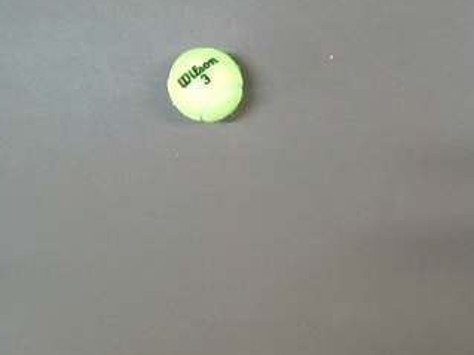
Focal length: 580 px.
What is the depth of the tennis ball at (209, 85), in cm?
52.8
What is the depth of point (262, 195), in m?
0.590
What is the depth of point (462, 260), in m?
0.604
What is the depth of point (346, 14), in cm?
56.3
